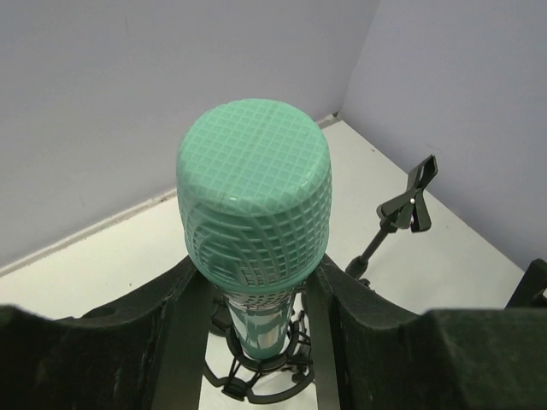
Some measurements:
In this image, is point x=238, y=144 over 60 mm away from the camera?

Yes

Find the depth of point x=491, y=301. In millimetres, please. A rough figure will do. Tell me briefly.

Approximately 635 mm.

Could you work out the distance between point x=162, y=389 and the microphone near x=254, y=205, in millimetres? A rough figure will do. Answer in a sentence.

I get 49 mm.

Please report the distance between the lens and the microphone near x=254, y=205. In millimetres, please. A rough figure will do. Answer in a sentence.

I'd estimate 77 mm.

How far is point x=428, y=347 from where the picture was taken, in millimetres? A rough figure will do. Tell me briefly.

About 38 mm from the camera.

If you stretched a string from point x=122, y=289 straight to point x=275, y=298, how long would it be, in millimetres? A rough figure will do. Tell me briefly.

508 mm

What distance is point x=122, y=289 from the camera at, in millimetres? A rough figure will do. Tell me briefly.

545 mm from the camera.

